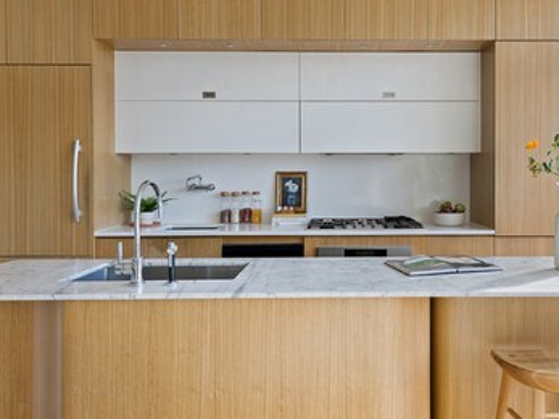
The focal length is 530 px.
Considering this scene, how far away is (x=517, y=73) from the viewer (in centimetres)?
314

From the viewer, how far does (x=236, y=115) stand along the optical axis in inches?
139

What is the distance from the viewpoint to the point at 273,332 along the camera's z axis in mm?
1785

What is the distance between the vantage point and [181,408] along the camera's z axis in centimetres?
182

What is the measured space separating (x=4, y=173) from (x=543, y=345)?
3.18m

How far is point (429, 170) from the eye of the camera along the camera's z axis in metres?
3.81

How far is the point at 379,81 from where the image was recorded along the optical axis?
3449 millimetres

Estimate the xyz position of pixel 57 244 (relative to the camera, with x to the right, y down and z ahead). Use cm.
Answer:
(-135, 20, 346)

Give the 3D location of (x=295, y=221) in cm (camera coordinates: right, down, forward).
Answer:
(13, 8, 375)

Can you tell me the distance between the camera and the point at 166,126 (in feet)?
11.8

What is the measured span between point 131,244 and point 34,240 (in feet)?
1.94

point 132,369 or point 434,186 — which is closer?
point 132,369

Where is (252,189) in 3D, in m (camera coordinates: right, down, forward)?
(-0.19, -0.16, 3.96)

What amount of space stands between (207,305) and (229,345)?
0.50 ft

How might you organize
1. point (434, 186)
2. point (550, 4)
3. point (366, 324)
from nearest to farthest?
point (366, 324) < point (550, 4) < point (434, 186)

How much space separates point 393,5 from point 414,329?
2.18m

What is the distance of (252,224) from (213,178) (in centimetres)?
47

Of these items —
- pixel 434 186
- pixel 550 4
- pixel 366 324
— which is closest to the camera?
pixel 366 324

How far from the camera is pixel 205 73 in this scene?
3.54 m

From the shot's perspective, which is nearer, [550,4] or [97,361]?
[97,361]

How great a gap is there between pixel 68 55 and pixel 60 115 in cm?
37

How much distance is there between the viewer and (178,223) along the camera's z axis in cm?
397
